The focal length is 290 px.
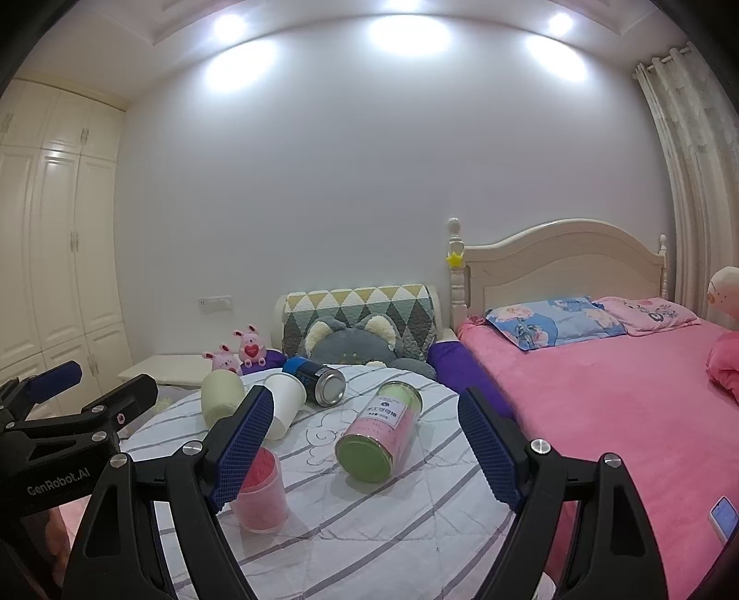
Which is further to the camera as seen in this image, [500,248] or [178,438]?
[500,248]

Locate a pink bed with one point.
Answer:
(623, 393)

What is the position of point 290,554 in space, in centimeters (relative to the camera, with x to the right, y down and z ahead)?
(-6.3, 20.4, 17.4)

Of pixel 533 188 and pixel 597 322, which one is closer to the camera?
pixel 597 322

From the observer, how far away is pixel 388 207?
1.272 m

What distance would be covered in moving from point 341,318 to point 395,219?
53.2cm

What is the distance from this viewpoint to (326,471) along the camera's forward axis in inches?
11.39

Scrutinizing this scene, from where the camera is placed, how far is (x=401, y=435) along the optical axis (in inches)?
11.17

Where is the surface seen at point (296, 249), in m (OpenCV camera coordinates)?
(-0.331, -0.326, 1.349)

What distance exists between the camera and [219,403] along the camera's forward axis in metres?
0.350

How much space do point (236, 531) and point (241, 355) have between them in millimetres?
906

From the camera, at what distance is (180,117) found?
3.978 ft

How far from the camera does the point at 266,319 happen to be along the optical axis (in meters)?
1.439

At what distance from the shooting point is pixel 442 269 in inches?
51.47

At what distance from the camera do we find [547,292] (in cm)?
125.2

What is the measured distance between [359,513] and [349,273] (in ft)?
3.924

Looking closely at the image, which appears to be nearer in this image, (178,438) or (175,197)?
(178,438)

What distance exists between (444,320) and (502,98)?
1298 mm
